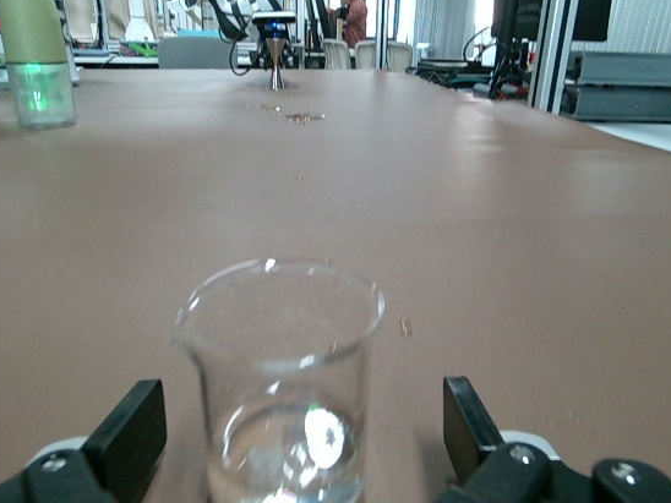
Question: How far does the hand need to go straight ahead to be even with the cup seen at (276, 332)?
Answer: Approx. 4.6 cm

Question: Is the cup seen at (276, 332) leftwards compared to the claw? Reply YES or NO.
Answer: YES

